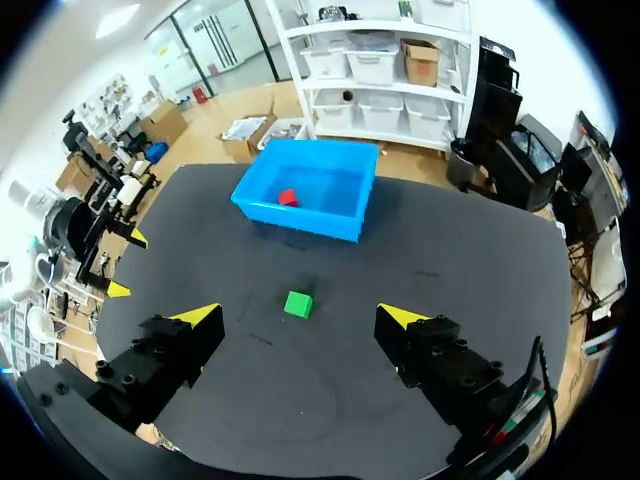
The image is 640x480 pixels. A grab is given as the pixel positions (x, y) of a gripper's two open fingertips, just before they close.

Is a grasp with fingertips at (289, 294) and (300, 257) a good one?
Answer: No

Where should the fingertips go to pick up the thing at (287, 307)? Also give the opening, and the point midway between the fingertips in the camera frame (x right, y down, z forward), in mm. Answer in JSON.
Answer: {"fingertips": [[284, 301], [317, 311]], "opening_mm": 52, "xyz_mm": [-10, 106, 293]}

